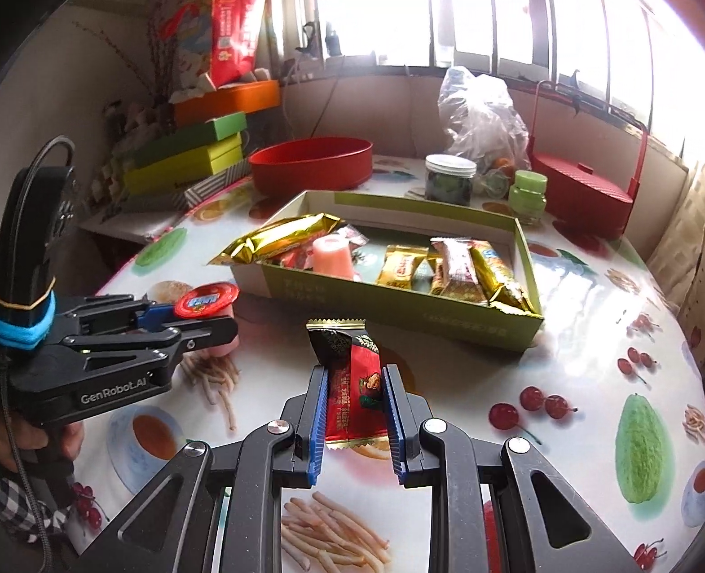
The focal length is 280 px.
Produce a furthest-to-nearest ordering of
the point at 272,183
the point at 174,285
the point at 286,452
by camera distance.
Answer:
the point at 272,183 > the point at 174,285 > the point at 286,452

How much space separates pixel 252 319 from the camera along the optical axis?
8.37 inches

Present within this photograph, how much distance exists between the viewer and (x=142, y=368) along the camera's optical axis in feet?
0.29

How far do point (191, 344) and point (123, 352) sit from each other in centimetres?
4.5

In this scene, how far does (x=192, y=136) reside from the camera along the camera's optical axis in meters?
0.41

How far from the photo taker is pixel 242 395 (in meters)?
0.16

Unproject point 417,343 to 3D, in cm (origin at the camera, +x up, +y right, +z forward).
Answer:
(-3.9, 4.5, 18.6)

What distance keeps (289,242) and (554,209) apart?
0.40 meters

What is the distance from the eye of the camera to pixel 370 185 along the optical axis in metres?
0.42

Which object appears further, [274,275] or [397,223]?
[397,223]

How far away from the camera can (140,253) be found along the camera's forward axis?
318 mm

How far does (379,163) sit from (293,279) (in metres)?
0.42

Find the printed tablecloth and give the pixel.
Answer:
(578, 355)

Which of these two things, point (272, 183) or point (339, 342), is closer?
point (339, 342)

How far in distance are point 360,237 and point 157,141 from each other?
512 mm

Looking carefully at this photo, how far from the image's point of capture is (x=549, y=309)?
20.0 centimetres

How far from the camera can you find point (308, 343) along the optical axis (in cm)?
19.2

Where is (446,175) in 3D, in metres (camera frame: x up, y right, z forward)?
(0.147, 0.123, 0.331)
